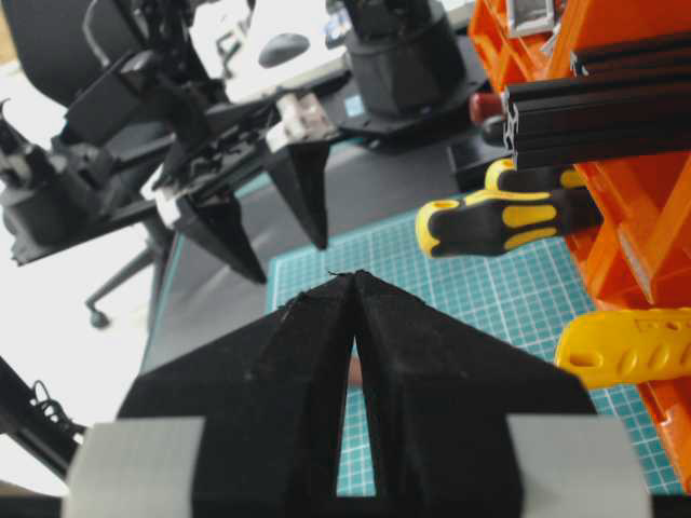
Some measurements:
The distance from the camera to the spot at pixel [576, 126] is eight inches.
The estimated depth of the spot at pixel [463, 313] from the camera is nineteen inches.
The nearer to the camera, of the spot at pixel [451, 294] and the spot at pixel [57, 32], is the spot at pixel [451, 294].
Seen from the camera, the spot at pixel [245, 299] lies at a depth of twenty-three inches.
Comparing how far the spot at pixel [362, 112] and the spot at pixel [629, 272] are from the camera, the farther is the spot at pixel [362, 112].
